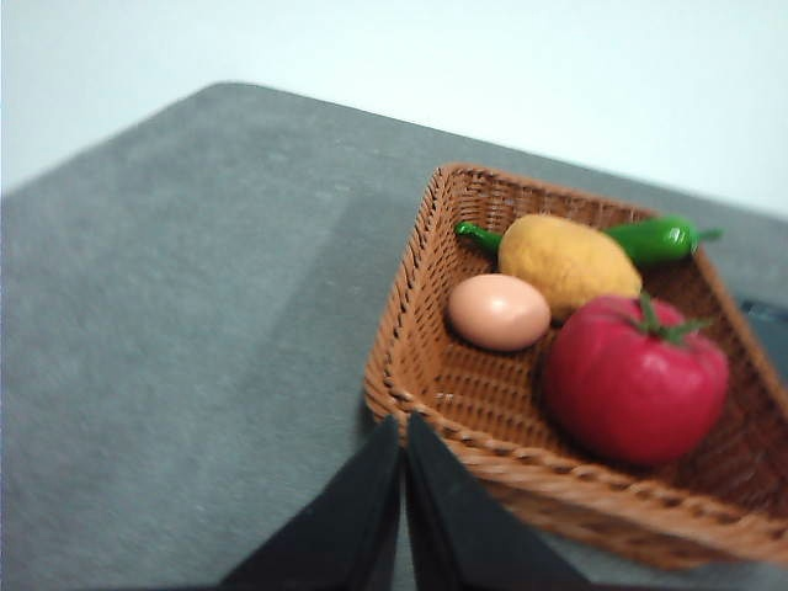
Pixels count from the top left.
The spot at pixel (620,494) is 58 mm above the tabletop.
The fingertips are 113 mm off the tabletop.
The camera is 204 mm above the tabletop.
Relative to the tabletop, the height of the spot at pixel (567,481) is 57 mm.
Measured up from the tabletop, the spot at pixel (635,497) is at 57 mm.
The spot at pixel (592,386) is 54 mm above the tabletop.
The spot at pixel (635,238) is 60 mm above the tabletop.
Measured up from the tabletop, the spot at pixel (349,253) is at 0 mm.
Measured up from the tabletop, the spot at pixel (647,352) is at 77 mm.
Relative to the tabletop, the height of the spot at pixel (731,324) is 59 mm.
